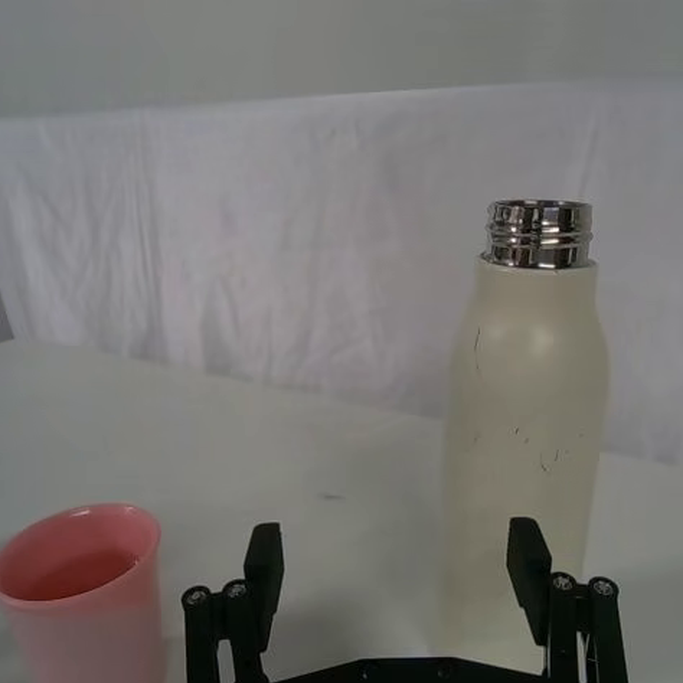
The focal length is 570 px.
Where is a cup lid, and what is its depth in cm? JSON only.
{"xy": [82, 607], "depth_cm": 21.9}
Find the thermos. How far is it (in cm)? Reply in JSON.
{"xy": [528, 434], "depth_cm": 21.8}
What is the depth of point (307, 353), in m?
0.689
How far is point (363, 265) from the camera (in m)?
0.618
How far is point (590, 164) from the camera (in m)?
0.490
